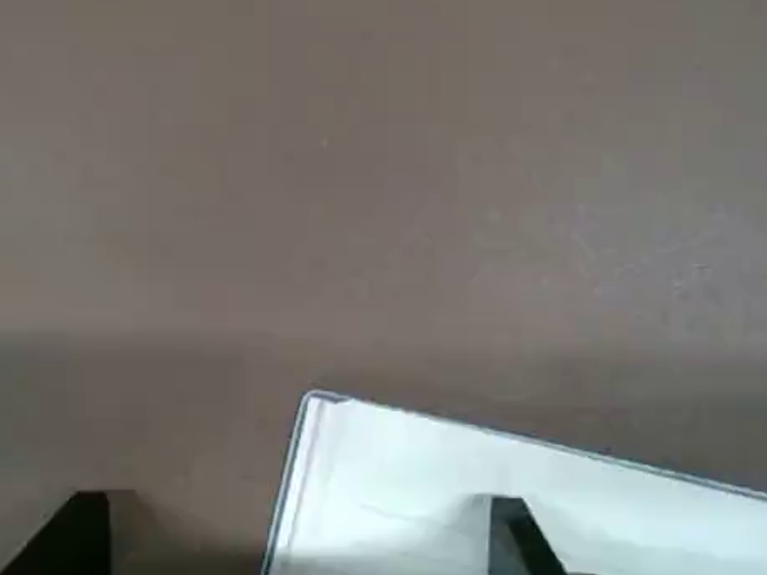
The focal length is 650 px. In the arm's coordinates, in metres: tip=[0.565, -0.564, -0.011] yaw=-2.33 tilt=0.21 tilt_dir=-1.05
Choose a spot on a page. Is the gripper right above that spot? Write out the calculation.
Page: at (401, 517)
Where the gripper would land: (302, 503)
Error right in the picture ≈ 0.022 m
Error up in the picture ≈ 0.000 m
Picture right, in the arm's axes = (cos(yaw), sin(yaw)) = (cos(-2.33), sin(-2.33)) = (-0.688, -0.725)
Picture up, in the arm's axes = (-sin(yaw), cos(yaw)) = (0.725, -0.688)
Move = error right · picture right + error up · picture up = 0.022 · (-0.688, -0.725) + 0.000 · (0.725, -0.688) = (-0.015, -0.016) m
Goal = tip + move = (0.565, -0.564) + (-0.015, -0.016) = (0.550, -0.580) m
Distance to move = √((-0.015)² + (-0.016)²) = 0.022 m
Lined up (within 0.02 m)? 0.022 ≥ 0.02, so no
